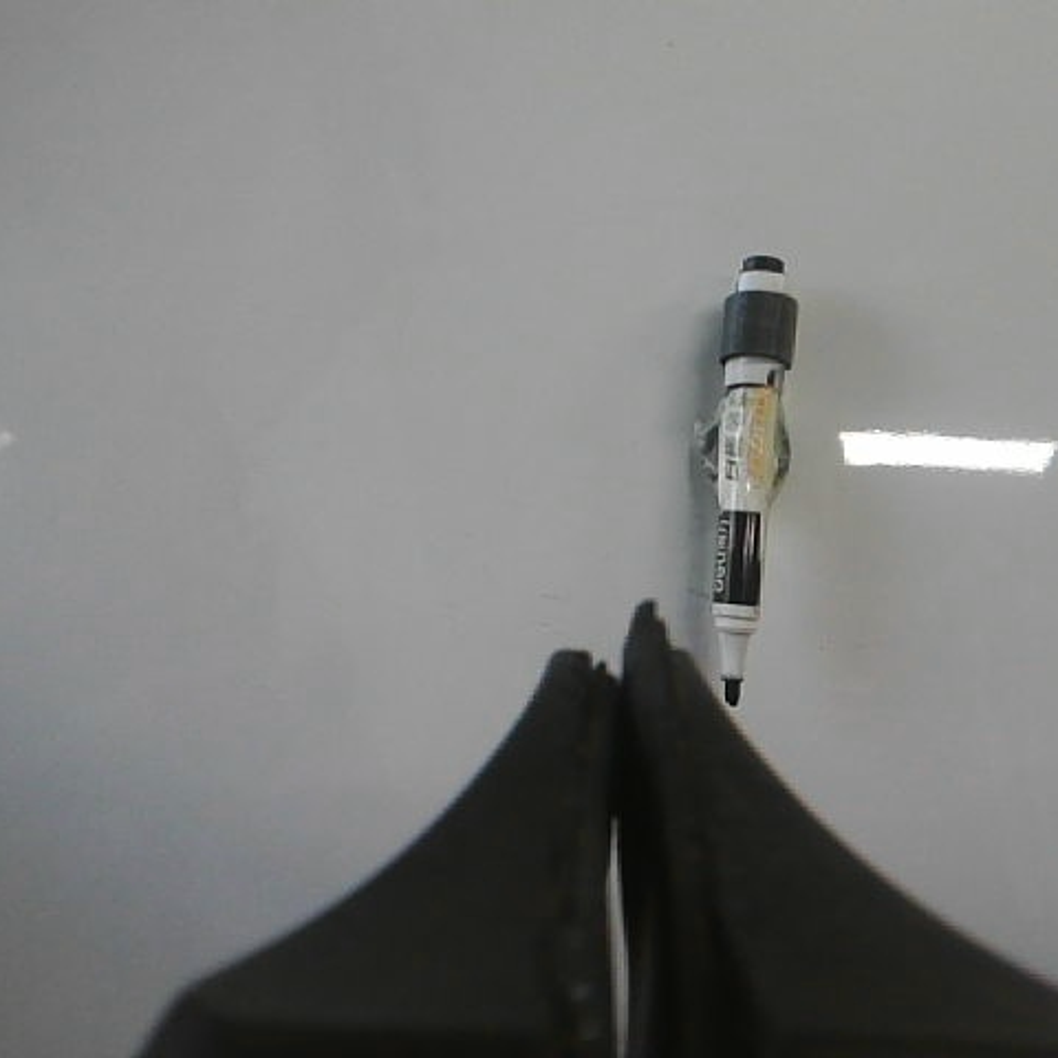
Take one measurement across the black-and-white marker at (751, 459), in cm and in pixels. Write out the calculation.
Real size ≈ 14.0 cm
Edge pixels: (737, 702), (763, 255)
Apparent size = √((763 − 737)² + (702 − 255)²) = 448 px
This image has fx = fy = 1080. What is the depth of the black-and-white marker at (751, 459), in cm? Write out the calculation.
Depth = focal length × real size / apparent size = 1080 × 14.0 / 448 = 33.8 cm
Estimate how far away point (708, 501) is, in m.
0.355
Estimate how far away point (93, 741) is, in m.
0.344
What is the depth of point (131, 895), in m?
0.343
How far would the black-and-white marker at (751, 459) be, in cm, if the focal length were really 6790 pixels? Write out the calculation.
Depth = focal length × real size / apparent size = 6790 × 14.0 / 448 = 212.2 cm
